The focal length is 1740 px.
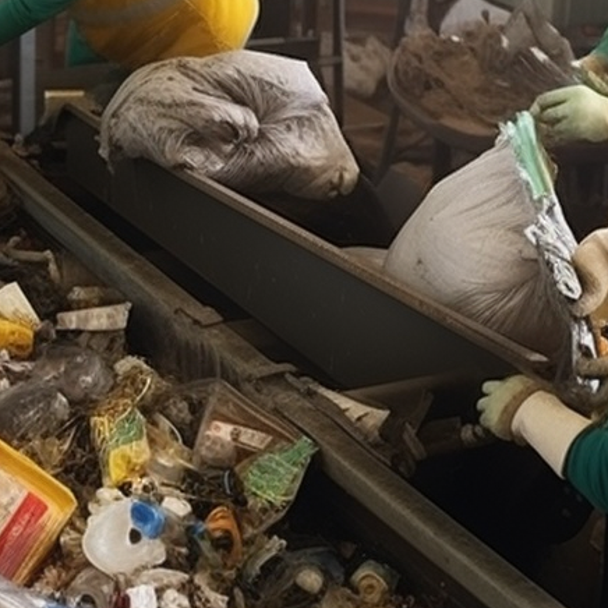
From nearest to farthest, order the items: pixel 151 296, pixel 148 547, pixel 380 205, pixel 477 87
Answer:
pixel 148 547
pixel 151 296
pixel 380 205
pixel 477 87

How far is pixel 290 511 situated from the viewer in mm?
2820

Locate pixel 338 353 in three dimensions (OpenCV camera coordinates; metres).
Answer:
(0.06, 0.09, 3.33)

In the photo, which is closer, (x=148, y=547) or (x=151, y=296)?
(x=148, y=547)

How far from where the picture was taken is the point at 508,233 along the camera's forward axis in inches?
118

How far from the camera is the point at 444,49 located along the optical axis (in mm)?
6931

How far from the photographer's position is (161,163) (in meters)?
3.81

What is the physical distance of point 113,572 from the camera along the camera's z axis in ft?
8.47

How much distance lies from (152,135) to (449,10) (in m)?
5.07

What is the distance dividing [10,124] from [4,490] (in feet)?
10.5

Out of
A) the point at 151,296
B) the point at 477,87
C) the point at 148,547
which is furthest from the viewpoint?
the point at 477,87

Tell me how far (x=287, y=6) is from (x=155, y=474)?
5.18m

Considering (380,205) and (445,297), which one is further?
(380,205)

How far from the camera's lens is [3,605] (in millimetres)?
2315

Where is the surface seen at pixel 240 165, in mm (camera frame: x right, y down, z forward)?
(-140, -305, 3842)

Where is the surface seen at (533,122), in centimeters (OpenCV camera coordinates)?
(41, -33, 320)

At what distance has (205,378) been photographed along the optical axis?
316 cm

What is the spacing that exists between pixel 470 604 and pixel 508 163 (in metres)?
0.86

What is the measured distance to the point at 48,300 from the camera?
3.48 m

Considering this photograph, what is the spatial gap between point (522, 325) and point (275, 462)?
0.51 m

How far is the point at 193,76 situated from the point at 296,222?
421 millimetres

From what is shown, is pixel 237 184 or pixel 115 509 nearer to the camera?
pixel 115 509

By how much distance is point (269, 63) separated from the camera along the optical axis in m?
3.96
